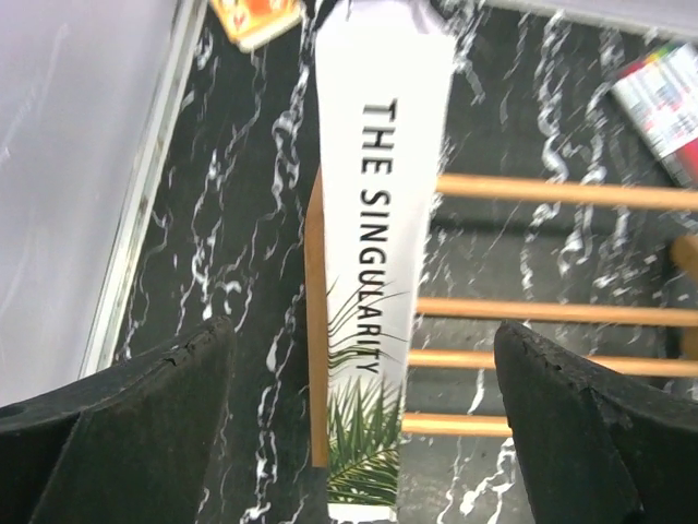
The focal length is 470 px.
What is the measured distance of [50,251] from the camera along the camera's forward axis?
418 mm

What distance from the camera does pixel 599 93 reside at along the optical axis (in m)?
0.489

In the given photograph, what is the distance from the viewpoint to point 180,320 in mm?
458

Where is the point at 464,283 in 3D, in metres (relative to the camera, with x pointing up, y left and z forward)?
(-0.021, -0.114, 0.458)

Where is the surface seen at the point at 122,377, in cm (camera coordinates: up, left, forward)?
(-2.2, 4.4, 9.3)

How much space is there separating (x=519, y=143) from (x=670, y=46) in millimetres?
200

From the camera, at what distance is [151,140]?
49.3 centimetres

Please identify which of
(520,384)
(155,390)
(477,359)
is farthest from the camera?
(477,359)

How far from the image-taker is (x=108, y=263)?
1.581 ft

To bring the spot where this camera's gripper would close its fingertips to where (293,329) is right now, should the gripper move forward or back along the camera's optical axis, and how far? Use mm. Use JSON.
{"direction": "forward", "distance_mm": 305}

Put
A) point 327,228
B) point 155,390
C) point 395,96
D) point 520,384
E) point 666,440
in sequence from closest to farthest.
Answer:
point 666,440 → point 155,390 → point 520,384 → point 395,96 → point 327,228

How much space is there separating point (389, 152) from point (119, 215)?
0.417 meters

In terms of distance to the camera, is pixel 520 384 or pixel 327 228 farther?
pixel 327 228

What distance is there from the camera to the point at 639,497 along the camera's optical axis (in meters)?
0.068

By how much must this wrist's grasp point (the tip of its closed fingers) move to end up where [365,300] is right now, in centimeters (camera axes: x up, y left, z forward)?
(0.4, -0.2, 4.1)

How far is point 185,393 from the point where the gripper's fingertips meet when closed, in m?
0.059

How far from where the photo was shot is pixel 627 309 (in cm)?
40.9

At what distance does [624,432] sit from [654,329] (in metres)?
0.458

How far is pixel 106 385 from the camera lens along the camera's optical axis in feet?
0.290

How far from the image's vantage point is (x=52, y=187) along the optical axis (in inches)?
15.97

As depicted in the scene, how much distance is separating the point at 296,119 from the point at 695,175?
411mm

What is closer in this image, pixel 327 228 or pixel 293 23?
pixel 327 228

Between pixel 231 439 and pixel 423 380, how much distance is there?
0.613ft

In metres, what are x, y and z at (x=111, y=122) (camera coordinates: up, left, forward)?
(0.136, 0.232, 0.472)

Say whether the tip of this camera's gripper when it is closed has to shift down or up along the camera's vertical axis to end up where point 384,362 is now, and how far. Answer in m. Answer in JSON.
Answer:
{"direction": "down", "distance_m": 0.026}

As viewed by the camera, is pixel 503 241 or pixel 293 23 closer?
pixel 503 241

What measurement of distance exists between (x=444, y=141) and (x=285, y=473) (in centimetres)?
35.8
